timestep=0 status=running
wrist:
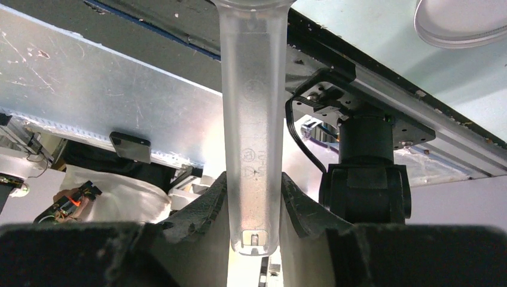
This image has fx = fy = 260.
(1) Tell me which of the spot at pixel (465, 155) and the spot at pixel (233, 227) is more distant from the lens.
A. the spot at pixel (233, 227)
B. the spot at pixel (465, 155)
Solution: B
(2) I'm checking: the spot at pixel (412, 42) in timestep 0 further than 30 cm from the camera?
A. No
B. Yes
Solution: A
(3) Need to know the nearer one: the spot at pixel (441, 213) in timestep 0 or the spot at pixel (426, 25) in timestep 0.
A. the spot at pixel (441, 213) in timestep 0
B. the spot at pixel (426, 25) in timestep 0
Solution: B
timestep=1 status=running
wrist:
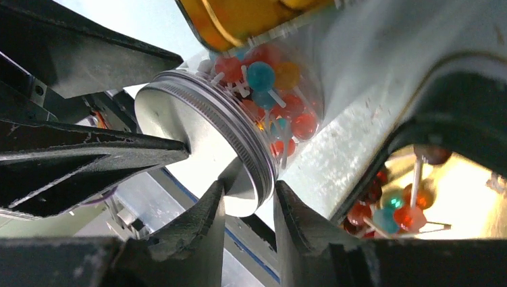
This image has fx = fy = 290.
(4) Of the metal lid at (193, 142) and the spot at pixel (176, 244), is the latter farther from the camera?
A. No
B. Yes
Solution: A
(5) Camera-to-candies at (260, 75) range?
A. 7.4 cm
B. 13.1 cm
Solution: B
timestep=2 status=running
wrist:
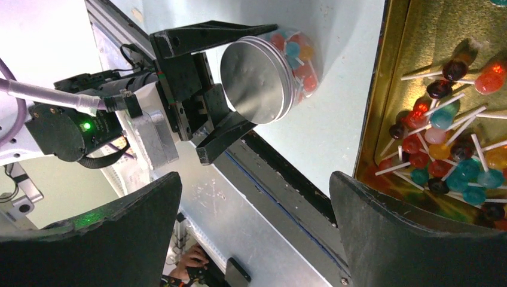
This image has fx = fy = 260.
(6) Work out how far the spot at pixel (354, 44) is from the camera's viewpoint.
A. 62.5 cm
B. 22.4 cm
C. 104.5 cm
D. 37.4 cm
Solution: B
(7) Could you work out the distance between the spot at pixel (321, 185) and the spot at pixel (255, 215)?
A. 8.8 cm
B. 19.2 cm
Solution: B
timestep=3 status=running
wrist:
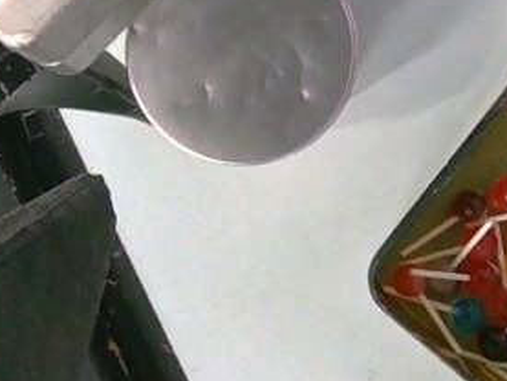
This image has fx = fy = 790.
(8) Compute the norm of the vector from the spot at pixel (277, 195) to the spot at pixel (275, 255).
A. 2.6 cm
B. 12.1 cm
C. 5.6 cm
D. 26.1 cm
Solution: A
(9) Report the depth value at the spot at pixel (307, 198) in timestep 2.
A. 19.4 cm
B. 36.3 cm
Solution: B
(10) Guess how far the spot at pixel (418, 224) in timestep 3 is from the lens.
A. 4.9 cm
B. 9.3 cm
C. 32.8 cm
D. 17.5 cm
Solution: C
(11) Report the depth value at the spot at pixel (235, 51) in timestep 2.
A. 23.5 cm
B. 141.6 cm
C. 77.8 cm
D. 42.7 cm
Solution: A
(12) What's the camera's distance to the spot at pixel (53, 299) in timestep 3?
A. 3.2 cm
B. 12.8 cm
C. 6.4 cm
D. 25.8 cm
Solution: B
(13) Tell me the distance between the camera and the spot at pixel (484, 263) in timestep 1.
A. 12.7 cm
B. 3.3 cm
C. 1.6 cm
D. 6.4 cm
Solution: B
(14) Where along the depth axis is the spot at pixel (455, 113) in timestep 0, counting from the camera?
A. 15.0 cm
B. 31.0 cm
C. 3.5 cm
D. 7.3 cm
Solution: B
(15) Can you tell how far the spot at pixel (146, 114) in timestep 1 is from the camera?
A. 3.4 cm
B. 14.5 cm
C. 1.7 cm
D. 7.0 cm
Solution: B
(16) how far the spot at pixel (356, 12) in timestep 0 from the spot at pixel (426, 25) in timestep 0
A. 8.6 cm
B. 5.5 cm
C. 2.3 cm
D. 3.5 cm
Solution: B
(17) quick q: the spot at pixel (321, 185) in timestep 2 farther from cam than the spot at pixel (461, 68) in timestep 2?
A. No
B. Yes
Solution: B
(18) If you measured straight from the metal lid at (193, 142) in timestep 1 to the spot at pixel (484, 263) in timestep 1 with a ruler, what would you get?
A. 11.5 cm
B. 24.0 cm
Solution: A
